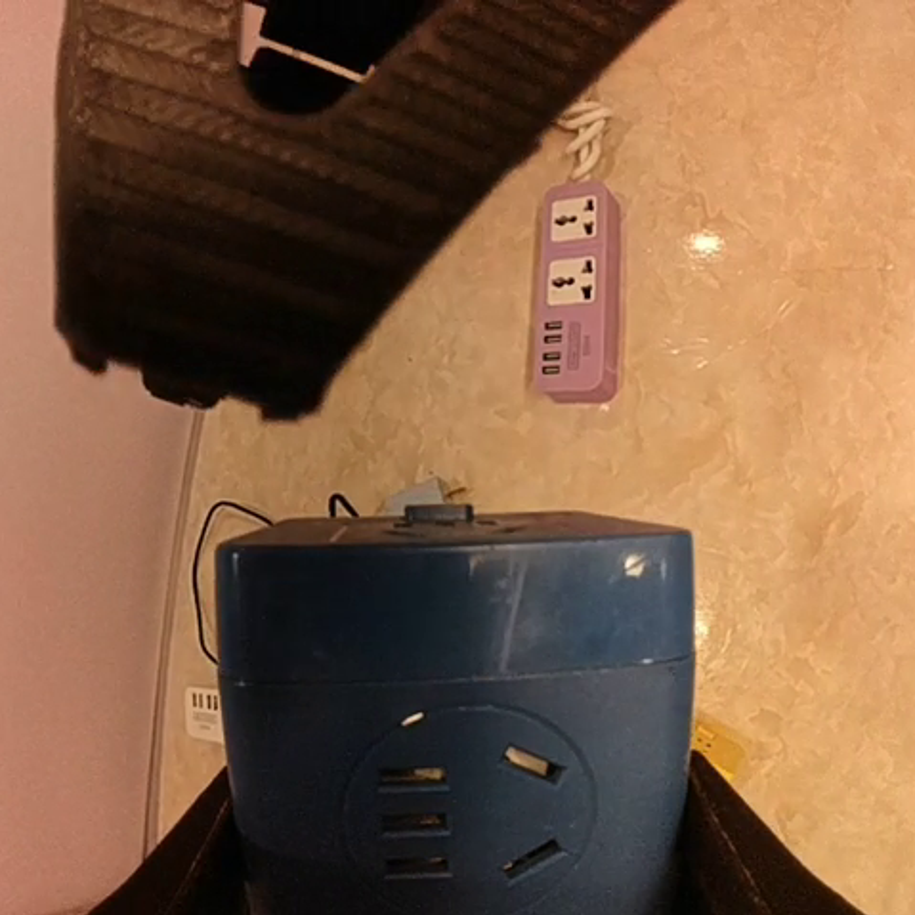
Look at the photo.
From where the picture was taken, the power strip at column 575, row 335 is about 436 mm away.
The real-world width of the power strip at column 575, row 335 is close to 59 mm.
